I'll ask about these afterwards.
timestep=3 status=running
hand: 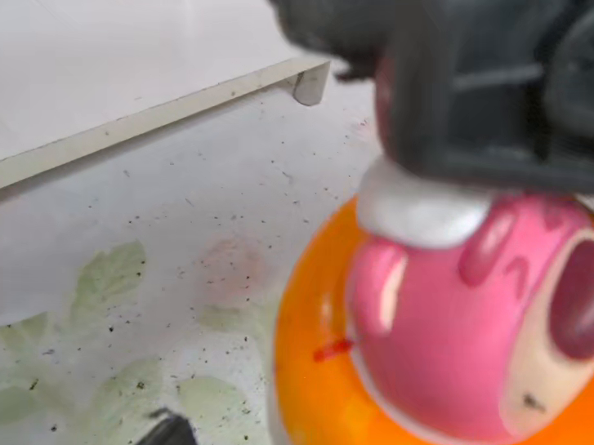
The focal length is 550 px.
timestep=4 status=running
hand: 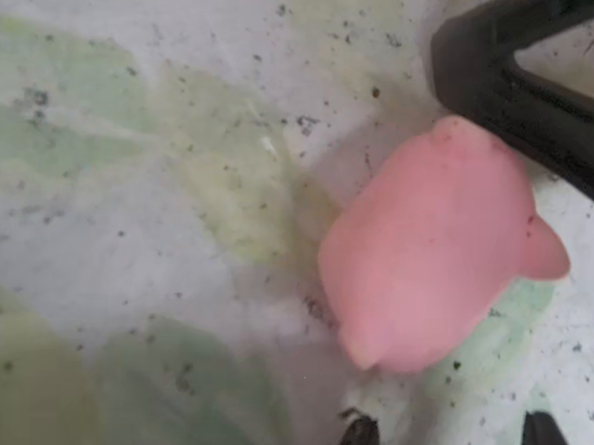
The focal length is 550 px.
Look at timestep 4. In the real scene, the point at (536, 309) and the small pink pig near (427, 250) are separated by 1.5 in, point to point.
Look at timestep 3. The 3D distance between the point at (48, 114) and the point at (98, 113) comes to 0.8 in.
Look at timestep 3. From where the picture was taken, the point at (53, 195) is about 14.8 in away.
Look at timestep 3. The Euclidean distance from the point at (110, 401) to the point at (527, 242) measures 10.7 in.
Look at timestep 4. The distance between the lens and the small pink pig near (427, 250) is 4.0 in.
